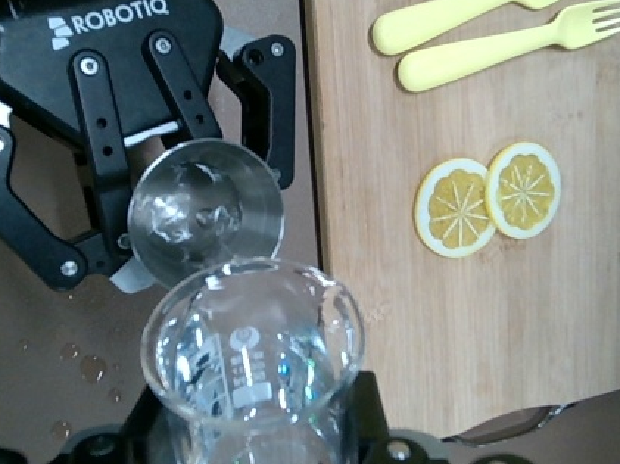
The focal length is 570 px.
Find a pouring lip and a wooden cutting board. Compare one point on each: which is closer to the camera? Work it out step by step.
Pouring lip: at (156, 382), depth ≈ 13.3 cm
Wooden cutting board: at (535, 323), depth ≈ 36.6 cm
Compare the depths: 13.3 < 36.6
Closer to the camera: pouring lip
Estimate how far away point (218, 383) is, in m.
0.14
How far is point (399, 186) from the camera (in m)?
0.32
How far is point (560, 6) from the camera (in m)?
0.34
